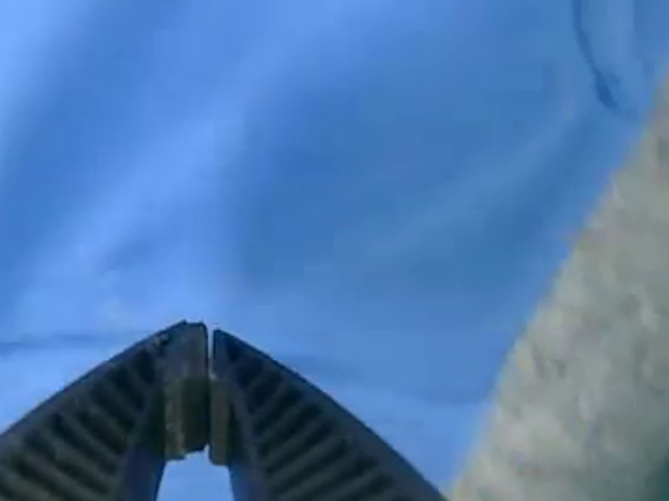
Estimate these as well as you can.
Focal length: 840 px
> is point <574, 44> closer than 30cm to the camera
1. No 2. Yes
2
> is point <557, 201> closer than 35cm to the camera
1. No 2. Yes
2
> Work out how far point <445, 419> is from the camera's viewpoint.
1. 27.2cm 2. 17.4cm
2
> Point <386, 194> vs point <617, 490>: is the first one farther from the camera?
1. Yes 2. No
2
> Tell me how far into the scene point <566, 70> sits, measured from the camera.
1. 9.6cm 2. 5.8cm 3. 15.7cm
3
> Point <74, 261> is how far from the camera?
1. 59.8cm 2. 15.5cm 3. 30.4cm
2
> I want to know how far point <574, 44> is from point <557, 201>.
1. 1.4cm 2. 2.9cm
2
> Please give distance of point <566, 70> from point <74, 261>.
1. 9.7cm 2. 4.8cm 3. 3.4cm 4. 6.9cm
1
